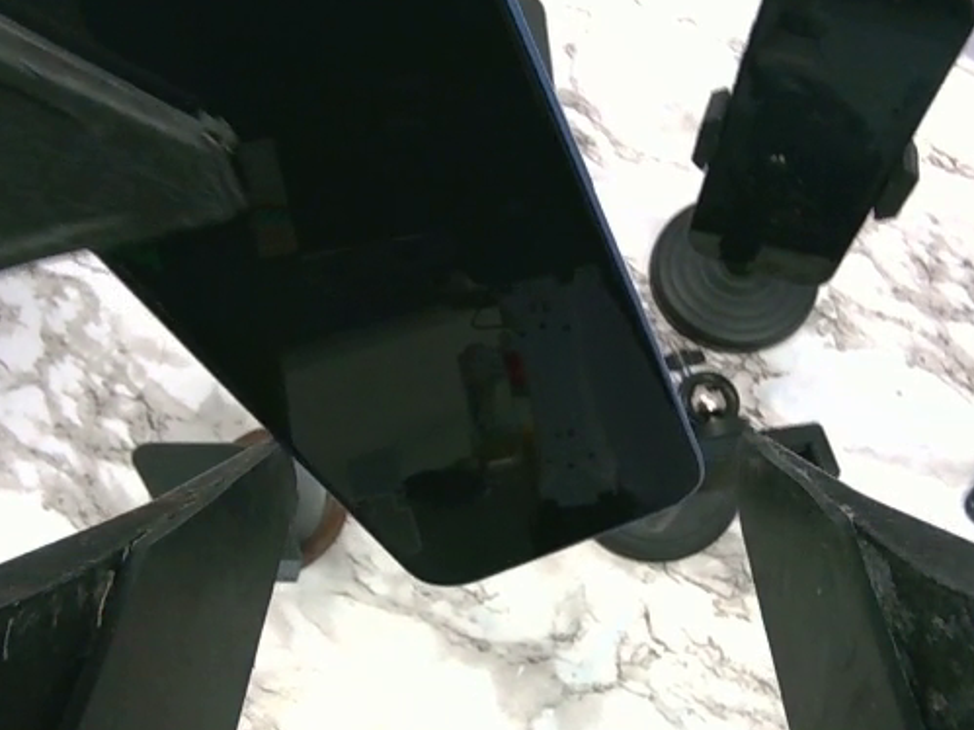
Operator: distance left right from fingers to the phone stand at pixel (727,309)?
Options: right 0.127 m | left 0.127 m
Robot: right 0.127 m
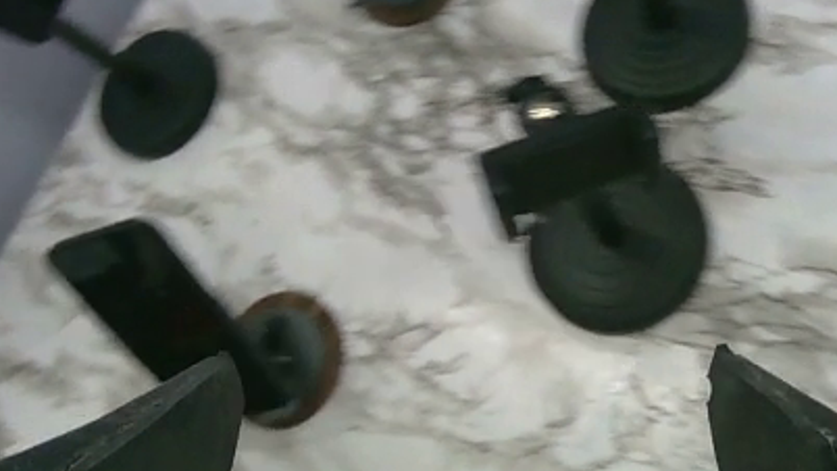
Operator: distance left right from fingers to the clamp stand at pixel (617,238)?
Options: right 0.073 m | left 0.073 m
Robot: right 0.073 m
